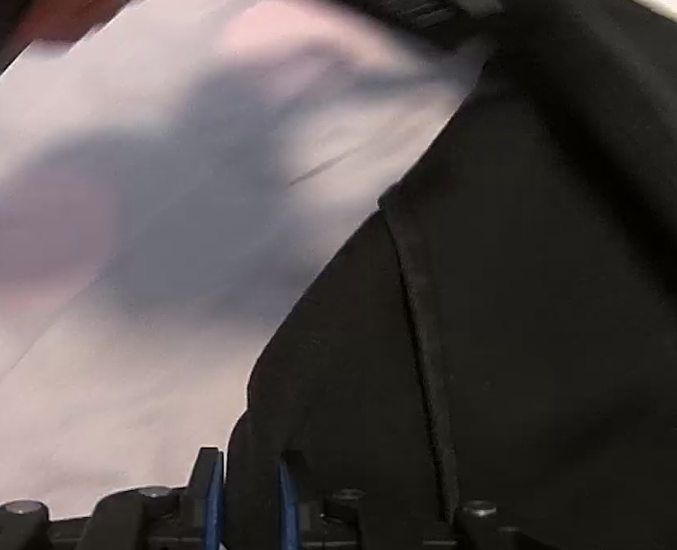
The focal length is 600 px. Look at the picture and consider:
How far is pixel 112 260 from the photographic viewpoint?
0.728ft

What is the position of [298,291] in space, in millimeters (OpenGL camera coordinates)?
(-15, -6, -220)

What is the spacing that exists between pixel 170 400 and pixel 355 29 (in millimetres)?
186

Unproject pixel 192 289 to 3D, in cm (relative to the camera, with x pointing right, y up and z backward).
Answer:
(-5.3, -0.5, -21.9)

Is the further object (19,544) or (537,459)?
(537,459)

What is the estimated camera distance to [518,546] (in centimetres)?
8.1

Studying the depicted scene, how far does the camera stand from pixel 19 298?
21.5 centimetres

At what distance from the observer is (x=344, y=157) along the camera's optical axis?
0.242 meters

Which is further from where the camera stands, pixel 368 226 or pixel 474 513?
pixel 368 226

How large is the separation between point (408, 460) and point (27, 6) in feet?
0.529

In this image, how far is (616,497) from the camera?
0.543ft

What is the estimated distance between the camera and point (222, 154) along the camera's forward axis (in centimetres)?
24.1

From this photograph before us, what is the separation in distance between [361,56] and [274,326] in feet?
0.432

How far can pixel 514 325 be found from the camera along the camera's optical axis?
19.0cm

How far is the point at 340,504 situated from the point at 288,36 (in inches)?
8.92

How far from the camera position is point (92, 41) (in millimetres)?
265

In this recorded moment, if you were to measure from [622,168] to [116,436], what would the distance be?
0.691 feet

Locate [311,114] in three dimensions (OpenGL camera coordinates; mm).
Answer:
(-10, 68, -250)

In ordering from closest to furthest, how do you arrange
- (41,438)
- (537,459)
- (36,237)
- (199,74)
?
(537,459), (41,438), (36,237), (199,74)

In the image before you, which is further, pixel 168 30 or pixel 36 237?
pixel 168 30

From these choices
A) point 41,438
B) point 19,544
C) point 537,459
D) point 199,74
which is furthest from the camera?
point 199,74

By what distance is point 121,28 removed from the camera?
268mm

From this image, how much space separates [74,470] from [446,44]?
0.180 m
